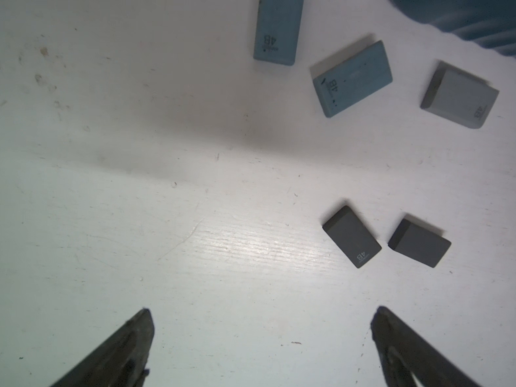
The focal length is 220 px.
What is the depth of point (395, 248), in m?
0.18
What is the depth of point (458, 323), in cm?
22.0
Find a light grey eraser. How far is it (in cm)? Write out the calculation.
Pixel: (459, 94)
Endpoints: (429, 83), (489, 110)
Span in pixels = √((489 - 429)² + (110 - 83)²) = 66 px
Real span ≈ 4.6 cm
Depth = focal length · real span / span in pixels = 220 · 4.6 / 66 = 15.3 cm
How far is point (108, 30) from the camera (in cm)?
12.6
